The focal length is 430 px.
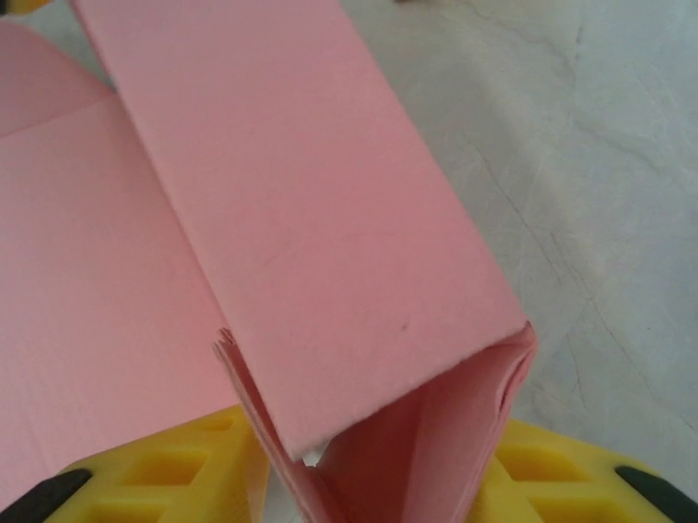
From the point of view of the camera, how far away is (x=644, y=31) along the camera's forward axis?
18.9 cm

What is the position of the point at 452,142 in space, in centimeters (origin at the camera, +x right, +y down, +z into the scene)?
(4.5, -5.0, 17.6)

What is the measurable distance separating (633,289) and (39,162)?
0.780ft

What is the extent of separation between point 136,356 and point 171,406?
0.072ft

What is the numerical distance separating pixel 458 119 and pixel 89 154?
0.491ft

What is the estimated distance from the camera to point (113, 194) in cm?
16.5

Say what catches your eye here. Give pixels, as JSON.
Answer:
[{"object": "raised wall", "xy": [327, 218]}]

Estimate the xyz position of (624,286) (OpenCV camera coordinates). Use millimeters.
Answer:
(110, 9, 167)

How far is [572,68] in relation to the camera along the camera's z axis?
7.28 inches

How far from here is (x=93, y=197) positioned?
0.16m

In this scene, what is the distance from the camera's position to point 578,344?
162 mm

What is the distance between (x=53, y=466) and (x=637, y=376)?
0.21m

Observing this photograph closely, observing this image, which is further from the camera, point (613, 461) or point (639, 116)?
point (639, 116)

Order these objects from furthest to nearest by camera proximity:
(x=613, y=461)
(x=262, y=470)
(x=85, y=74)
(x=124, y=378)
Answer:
(x=85, y=74), (x=124, y=378), (x=262, y=470), (x=613, y=461)

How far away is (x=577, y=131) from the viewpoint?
0.588 ft

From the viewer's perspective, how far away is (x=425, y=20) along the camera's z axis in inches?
7.38

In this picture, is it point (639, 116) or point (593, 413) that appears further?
point (639, 116)

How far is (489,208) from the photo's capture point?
6.74 inches
